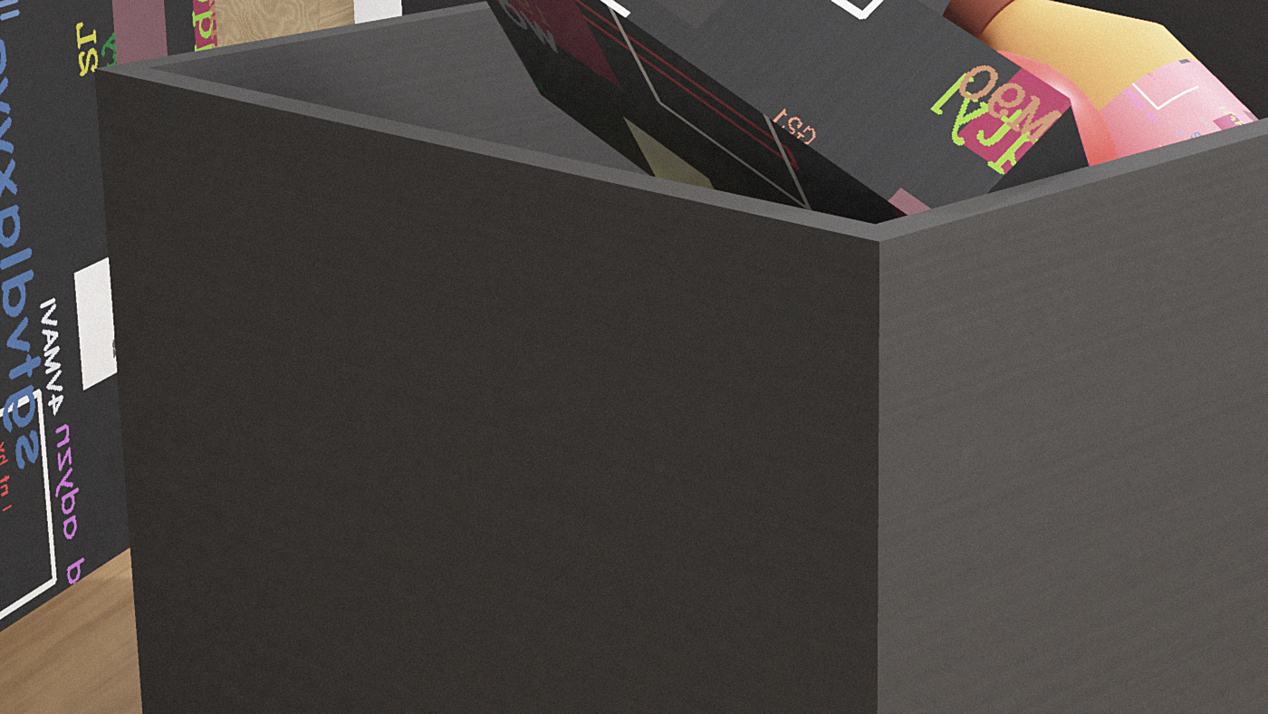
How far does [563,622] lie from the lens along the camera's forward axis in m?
0.62

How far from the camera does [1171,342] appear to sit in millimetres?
605

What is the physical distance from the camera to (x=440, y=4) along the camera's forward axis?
2207mm

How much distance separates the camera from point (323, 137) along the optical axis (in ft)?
2.13

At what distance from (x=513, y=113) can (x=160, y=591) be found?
16.7 cm

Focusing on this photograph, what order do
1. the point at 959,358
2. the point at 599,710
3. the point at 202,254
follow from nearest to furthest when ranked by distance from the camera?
the point at 959,358 → the point at 599,710 → the point at 202,254

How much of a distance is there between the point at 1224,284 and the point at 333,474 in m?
0.21

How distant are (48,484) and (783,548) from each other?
996 millimetres

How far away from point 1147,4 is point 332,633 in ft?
1.26

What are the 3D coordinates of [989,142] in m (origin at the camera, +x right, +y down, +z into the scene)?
(0.071, -0.043, 0.572)

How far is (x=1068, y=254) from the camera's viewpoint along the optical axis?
574mm

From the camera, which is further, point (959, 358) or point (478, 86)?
point (478, 86)

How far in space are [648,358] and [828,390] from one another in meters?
0.05

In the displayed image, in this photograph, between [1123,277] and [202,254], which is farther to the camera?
[202,254]

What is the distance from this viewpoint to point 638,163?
0.71 metres

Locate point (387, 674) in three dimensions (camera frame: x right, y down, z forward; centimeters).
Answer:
(-5.8, 7.5, 67.8)

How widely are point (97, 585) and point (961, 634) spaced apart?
19.05 inches

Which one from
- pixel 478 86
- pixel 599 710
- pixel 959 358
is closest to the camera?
pixel 959 358

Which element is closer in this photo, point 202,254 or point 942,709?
point 942,709

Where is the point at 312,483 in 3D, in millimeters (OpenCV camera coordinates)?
(-77, 30, 683)

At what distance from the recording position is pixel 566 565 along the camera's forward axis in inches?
24.42

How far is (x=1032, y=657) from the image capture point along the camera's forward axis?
0.59 m

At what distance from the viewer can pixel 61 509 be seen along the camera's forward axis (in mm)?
1520
